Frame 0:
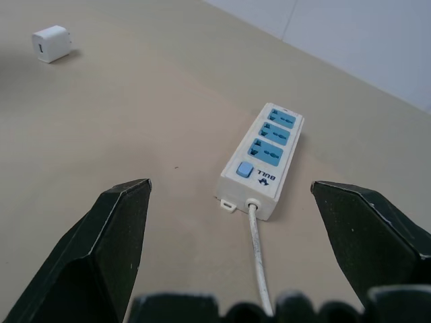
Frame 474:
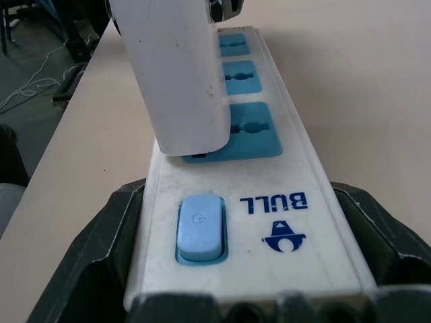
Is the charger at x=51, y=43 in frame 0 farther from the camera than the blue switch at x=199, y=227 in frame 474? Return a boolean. true
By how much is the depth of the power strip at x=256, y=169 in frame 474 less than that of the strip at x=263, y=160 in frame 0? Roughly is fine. 19 cm
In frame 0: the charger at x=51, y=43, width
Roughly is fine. 5 cm
